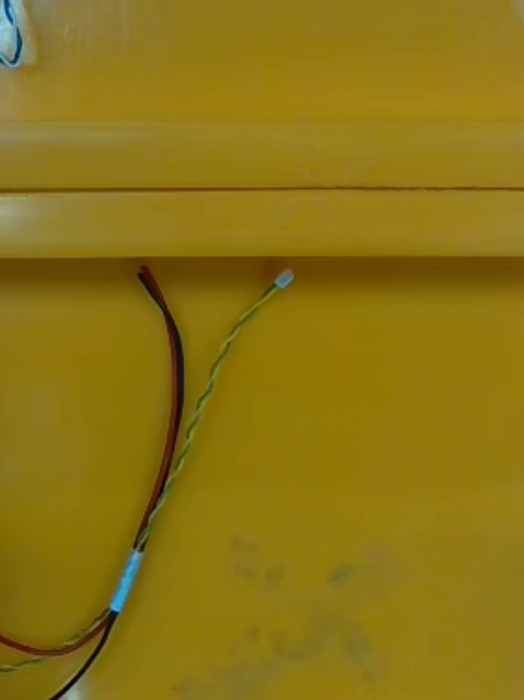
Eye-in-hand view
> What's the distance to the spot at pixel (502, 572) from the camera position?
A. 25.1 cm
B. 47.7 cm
A
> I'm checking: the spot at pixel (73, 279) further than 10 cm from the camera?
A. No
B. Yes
B
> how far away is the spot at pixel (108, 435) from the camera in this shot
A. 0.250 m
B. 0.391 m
A
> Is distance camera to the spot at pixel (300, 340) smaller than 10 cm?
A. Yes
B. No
B
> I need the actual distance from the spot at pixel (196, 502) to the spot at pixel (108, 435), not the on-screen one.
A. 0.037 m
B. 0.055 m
A
